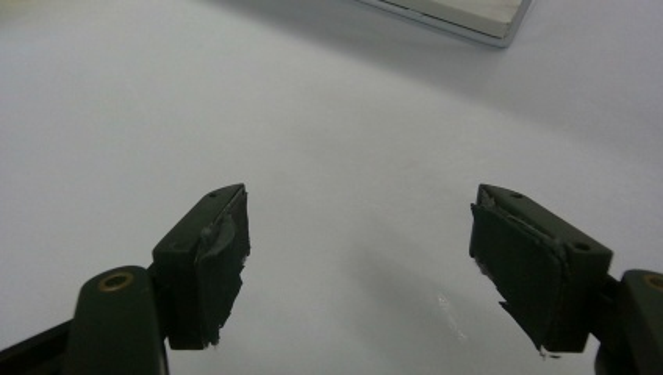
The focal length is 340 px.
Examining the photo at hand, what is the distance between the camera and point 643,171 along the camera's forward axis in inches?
6.25

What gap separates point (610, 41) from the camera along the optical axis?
19.7cm

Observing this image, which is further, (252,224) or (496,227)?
(252,224)

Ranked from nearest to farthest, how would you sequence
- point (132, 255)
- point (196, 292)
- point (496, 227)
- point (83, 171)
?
point (196, 292), point (496, 227), point (132, 255), point (83, 171)

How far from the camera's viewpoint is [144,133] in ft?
0.630

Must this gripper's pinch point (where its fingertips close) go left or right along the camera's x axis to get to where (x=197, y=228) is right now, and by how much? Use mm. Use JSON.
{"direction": "left", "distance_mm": 37}

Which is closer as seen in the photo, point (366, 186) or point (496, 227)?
point (496, 227)

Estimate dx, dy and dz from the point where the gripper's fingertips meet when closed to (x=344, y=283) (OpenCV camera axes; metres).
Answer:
(-0.003, 0.035, 0.034)

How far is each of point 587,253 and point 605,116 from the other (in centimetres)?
15.3

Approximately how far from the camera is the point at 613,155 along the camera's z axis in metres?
0.163

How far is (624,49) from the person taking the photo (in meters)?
0.193

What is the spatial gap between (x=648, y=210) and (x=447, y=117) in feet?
0.317

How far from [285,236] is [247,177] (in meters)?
0.039

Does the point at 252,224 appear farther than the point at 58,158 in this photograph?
No

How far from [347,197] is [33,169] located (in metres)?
0.174

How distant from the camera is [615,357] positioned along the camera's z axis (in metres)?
0.062

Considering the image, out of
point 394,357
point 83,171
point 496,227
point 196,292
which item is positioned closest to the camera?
point 196,292

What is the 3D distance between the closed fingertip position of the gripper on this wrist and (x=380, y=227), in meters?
0.048

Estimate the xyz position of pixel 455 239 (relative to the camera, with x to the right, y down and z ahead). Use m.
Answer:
(0.055, 0.023, 0.151)

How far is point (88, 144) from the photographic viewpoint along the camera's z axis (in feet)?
0.629

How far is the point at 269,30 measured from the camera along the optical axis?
0.223 meters

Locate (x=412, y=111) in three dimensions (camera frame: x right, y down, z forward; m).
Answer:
(0.044, -0.041, 0.184)

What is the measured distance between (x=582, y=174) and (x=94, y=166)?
25.0 centimetres

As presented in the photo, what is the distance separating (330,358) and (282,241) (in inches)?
2.11

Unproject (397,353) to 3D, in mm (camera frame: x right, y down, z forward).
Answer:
(26, 65, 132)

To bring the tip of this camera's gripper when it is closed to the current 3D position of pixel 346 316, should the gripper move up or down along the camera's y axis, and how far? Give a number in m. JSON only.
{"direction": "down", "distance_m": 0.047}

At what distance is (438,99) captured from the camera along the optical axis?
187 millimetres
